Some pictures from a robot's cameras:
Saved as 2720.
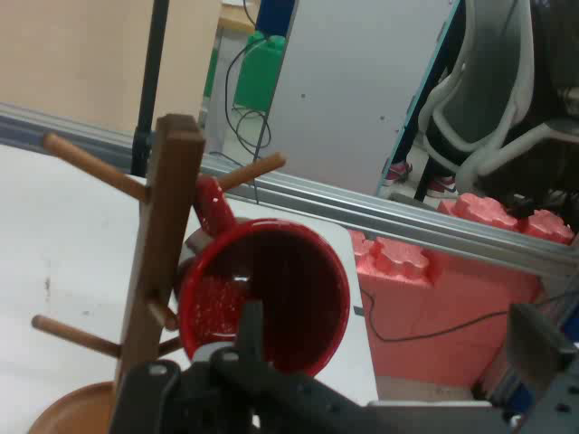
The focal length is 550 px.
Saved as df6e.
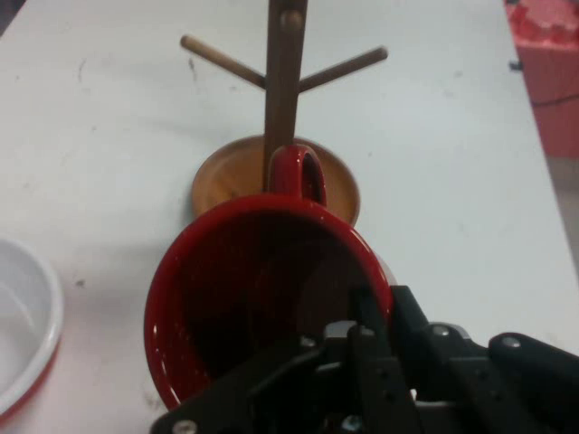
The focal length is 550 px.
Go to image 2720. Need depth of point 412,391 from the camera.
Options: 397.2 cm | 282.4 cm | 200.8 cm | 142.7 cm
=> 142.7 cm
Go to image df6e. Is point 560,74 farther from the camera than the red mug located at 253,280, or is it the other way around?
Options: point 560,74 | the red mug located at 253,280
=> point 560,74
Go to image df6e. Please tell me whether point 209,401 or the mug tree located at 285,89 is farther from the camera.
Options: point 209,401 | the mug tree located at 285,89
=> the mug tree located at 285,89
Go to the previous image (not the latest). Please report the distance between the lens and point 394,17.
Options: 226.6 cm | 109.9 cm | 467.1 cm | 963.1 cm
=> 109.9 cm
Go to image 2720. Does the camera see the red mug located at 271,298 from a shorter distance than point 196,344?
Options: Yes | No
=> No
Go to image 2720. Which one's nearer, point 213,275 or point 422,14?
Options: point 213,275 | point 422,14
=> point 213,275
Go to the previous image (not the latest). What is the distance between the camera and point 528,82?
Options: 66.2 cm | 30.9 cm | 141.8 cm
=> 141.8 cm
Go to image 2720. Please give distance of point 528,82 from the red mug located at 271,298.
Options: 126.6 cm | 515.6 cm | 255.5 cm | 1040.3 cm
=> 126.6 cm
